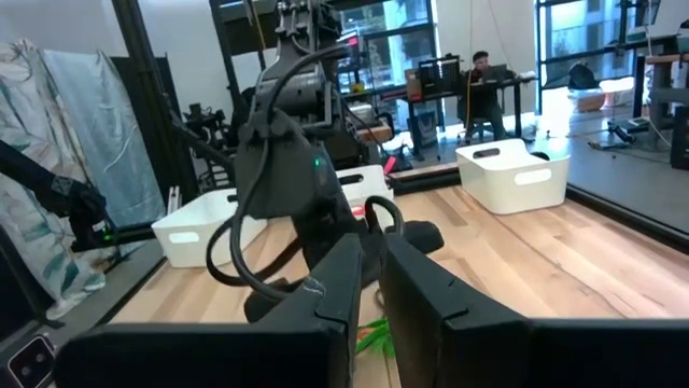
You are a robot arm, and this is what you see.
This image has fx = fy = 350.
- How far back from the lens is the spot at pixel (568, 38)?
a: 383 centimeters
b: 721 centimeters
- a
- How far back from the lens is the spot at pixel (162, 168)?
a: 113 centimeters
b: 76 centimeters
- b
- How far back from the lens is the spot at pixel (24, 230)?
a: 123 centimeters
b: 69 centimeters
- a
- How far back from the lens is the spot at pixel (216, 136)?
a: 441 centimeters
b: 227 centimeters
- b
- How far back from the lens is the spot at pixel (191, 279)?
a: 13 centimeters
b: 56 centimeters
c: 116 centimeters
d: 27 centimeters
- b
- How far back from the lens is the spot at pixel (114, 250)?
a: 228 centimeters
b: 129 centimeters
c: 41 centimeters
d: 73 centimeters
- d
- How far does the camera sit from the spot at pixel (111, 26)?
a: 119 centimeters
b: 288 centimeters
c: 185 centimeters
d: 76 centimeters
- b
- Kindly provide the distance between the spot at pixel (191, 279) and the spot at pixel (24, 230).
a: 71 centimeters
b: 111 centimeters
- b
